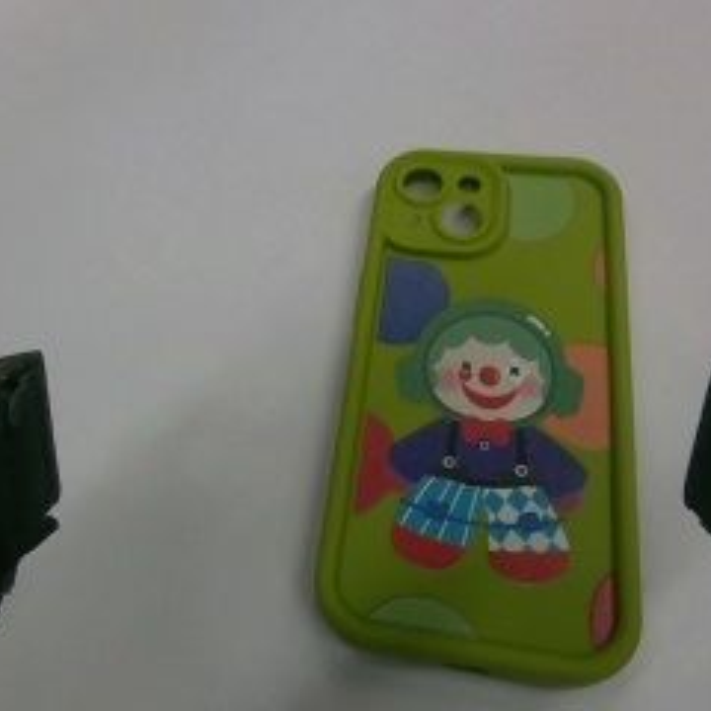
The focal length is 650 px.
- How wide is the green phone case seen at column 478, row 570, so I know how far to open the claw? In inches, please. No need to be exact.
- 3 in
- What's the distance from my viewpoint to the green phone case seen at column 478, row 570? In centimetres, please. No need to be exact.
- 15 cm
